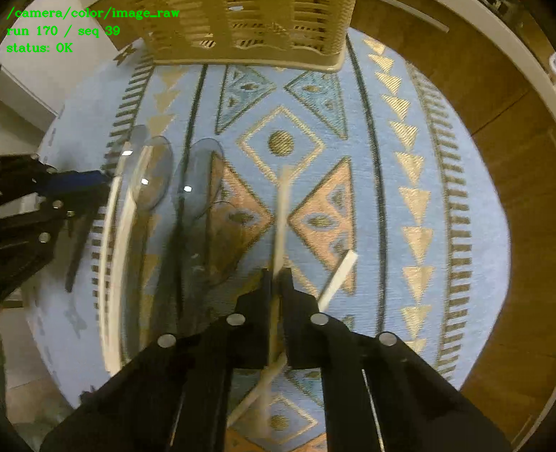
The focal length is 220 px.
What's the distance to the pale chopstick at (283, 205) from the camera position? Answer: 136mm.
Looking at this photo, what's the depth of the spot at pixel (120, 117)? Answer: 149mm.
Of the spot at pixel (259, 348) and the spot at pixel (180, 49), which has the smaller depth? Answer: The spot at pixel (259, 348).
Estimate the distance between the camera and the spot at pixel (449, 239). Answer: 131mm.
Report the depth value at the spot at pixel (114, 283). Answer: 131mm.
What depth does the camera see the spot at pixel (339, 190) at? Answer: 137mm.
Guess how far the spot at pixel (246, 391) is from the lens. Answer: 123mm.
